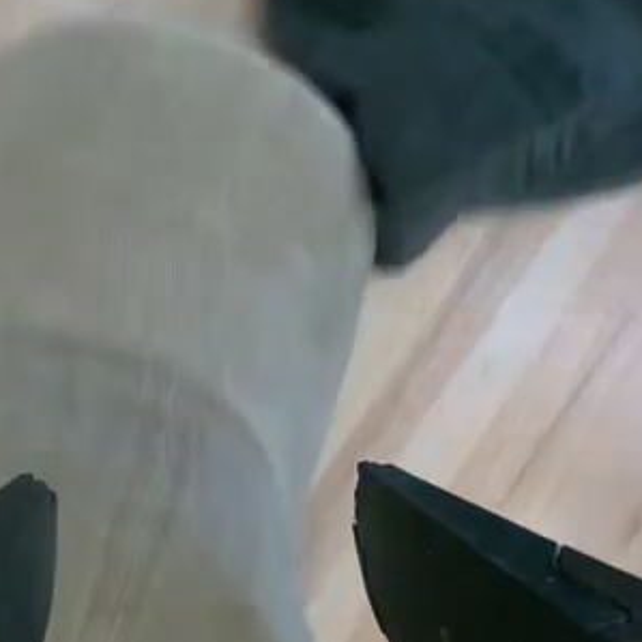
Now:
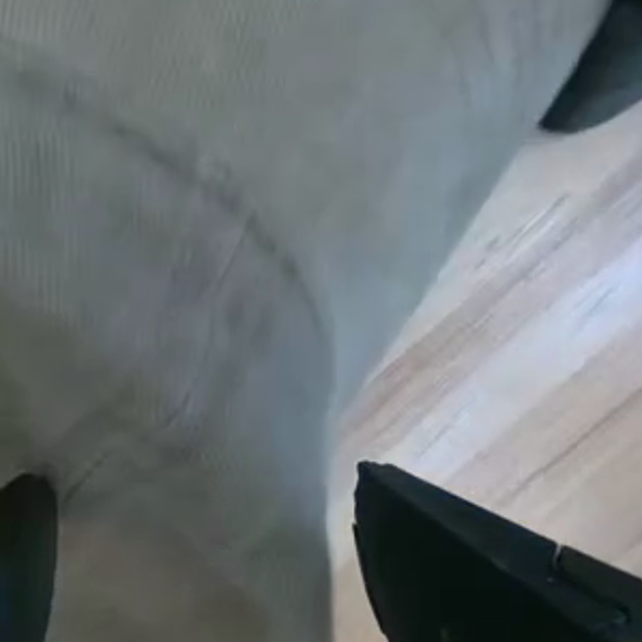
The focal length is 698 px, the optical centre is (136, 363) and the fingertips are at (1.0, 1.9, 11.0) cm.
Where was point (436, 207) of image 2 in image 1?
[307, 349]
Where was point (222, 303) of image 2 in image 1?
[172, 430]
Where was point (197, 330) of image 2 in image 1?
[158, 447]
